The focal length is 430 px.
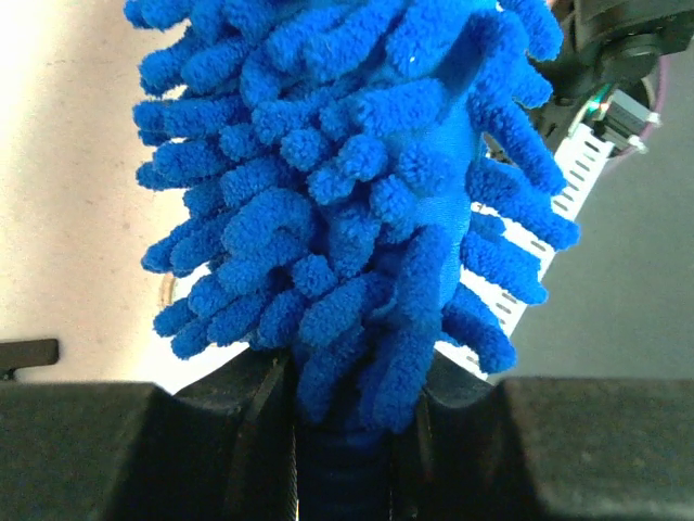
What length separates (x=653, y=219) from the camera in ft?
1.338

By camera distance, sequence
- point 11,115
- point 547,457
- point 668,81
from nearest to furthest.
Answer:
point 547,457, point 11,115, point 668,81

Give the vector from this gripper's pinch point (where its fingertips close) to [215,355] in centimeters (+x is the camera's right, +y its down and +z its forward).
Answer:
(-11.0, 6.3, 21.0)

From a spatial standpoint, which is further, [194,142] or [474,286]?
[474,286]

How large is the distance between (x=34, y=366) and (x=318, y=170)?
37.0 centimetres

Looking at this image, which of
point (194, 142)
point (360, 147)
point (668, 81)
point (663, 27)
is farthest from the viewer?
point (668, 81)

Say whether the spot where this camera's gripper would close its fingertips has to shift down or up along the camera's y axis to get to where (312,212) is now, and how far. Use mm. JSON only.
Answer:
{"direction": "up", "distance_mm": 28}

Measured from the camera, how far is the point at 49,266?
347 mm

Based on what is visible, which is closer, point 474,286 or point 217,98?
point 217,98

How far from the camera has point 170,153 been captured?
0.095m

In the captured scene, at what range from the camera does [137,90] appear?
13.99 inches

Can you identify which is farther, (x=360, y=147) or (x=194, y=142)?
(x=194, y=142)

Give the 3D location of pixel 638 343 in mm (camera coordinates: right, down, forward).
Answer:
(279, 80, 404)

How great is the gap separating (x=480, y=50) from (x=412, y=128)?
20mm

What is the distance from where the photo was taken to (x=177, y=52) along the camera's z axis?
97 millimetres

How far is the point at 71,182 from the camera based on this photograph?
13.75 inches

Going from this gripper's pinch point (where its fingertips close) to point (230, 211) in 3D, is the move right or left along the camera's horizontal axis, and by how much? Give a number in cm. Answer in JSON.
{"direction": "left", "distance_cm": 2.5}

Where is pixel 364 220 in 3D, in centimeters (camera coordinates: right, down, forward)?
(0.3, -0.7, 8.1)

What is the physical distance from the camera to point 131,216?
13.94 inches

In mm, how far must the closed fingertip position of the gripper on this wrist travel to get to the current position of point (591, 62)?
297

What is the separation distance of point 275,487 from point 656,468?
0.066 metres

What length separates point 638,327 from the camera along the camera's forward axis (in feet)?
1.326

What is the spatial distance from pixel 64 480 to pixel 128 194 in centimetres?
37.0

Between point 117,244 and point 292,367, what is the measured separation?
314mm

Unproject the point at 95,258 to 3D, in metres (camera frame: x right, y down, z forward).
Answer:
(-0.209, -0.001, 0.351)

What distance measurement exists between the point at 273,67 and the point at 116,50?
1.157 feet

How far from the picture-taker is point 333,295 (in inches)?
3.41
